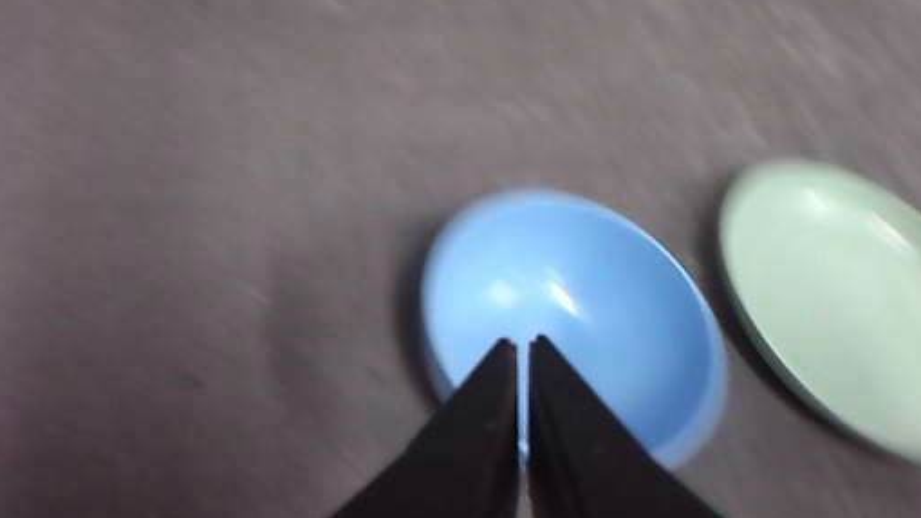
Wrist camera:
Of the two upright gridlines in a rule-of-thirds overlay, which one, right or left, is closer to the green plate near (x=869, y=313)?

Right.

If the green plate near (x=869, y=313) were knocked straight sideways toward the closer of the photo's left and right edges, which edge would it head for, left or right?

Right.

